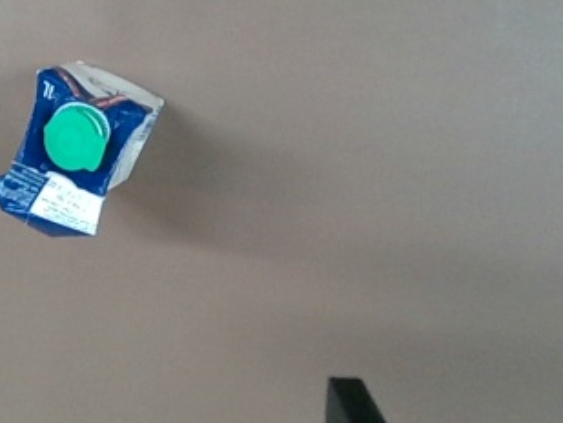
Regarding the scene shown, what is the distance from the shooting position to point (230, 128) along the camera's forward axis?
0.547 meters

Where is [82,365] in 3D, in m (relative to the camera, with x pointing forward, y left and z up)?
(0.574, 0.163, -0.126)

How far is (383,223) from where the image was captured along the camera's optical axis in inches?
22.73

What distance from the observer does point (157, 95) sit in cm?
53.4

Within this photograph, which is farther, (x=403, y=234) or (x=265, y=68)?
(x=403, y=234)

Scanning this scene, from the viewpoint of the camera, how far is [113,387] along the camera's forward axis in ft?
1.907

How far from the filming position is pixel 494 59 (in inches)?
22.03

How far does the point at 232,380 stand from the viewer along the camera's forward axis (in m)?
0.591

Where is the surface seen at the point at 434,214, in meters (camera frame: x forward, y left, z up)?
(0.581, -0.118, -0.001)

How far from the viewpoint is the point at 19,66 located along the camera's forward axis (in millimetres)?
516

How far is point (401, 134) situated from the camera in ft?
1.850

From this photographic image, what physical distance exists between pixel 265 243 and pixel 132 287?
0.112 meters

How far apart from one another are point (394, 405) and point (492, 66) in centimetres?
28.2

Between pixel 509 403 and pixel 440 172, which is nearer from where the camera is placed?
pixel 440 172

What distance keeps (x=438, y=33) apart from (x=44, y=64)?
303mm

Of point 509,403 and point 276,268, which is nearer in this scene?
point 276,268

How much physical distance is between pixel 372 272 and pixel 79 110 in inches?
12.49

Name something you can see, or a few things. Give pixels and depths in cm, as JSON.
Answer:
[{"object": "milk", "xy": [73, 150], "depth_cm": 33.7}]
